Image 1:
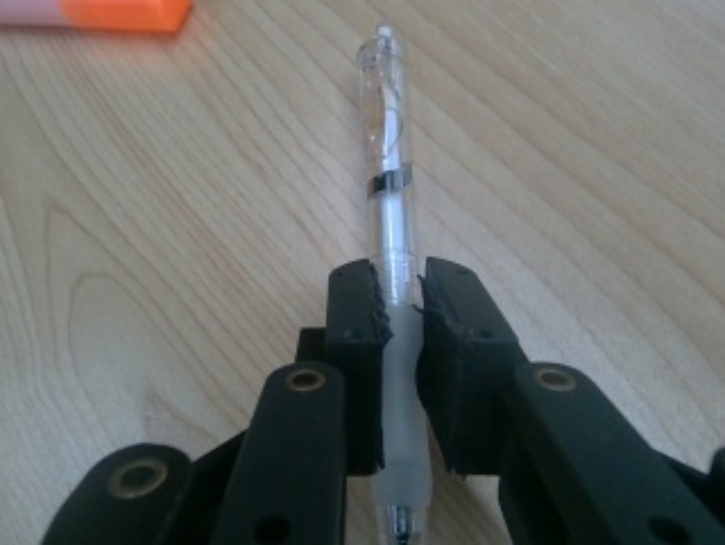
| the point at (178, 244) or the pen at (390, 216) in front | The pen at (390, 216) |
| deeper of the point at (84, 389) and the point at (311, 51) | The point at (311, 51) |
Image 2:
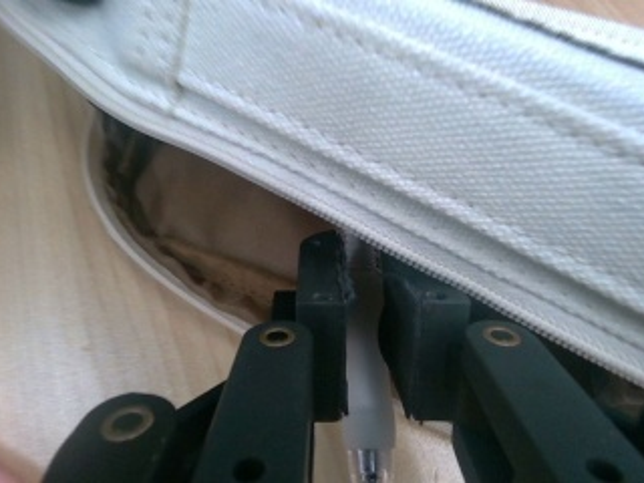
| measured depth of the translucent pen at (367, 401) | 9 centimeters |
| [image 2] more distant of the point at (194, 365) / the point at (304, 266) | The point at (194, 365) |
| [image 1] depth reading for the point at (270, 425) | 6 centimeters |
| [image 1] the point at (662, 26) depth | 15 centimeters |
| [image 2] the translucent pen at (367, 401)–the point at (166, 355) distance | 7 centimeters |
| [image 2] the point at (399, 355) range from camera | 8 centimeters |
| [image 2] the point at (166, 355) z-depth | 13 centimeters |
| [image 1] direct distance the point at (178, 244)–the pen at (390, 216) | 7 centimeters |
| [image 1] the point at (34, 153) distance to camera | 16 centimeters |
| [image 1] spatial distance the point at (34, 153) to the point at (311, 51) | 10 centimeters |
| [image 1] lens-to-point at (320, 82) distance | 15 centimeters |
